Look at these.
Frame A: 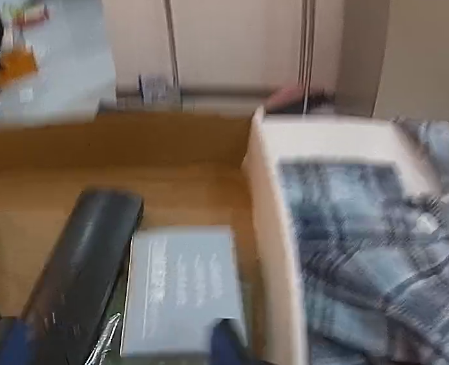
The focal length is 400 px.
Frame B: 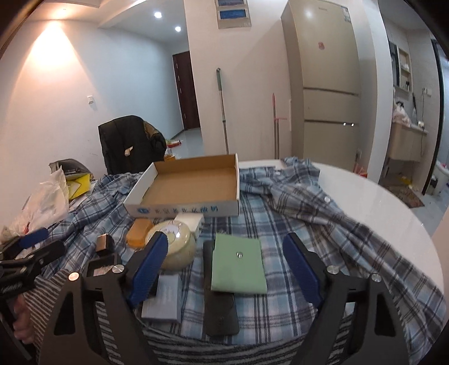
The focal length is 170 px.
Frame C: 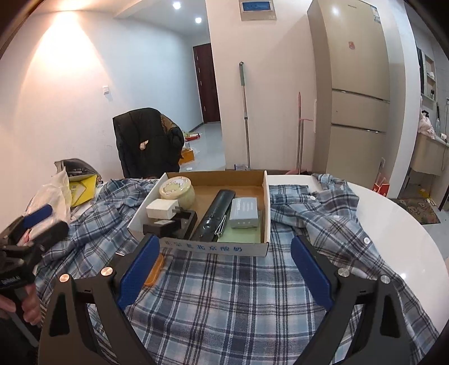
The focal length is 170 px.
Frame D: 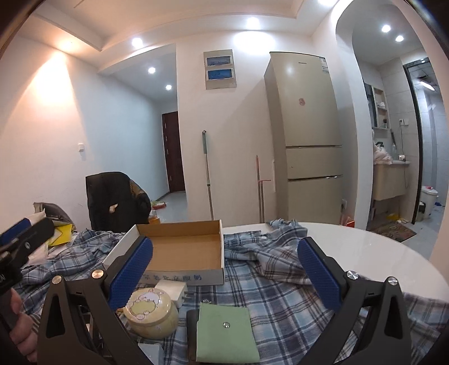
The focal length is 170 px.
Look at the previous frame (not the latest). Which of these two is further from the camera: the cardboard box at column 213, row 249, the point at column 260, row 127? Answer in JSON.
{"value": "point at column 260, row 127"}

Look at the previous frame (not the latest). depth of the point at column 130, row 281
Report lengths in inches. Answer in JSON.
{"value_in": 2.6}

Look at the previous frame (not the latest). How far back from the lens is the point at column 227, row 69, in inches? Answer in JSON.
{"value_in": 53.1}

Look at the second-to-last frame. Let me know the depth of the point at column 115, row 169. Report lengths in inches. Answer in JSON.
{"value_in": 70.9}

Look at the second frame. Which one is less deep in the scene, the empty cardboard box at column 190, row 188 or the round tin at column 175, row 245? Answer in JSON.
{"value": "round tin"}

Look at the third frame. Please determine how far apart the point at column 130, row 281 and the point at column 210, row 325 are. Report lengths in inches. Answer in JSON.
{"value_in": 6.3}

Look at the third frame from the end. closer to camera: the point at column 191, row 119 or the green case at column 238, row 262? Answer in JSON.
{"value": "green case at column 238, row 262"}

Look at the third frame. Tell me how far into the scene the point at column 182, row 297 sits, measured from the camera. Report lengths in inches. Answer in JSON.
{"value_in": 7.9}

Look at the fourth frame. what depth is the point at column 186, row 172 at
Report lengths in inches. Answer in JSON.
{"value_in": 69.9}

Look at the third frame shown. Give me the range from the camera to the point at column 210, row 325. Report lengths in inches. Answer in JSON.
{"value_in": 6.4}

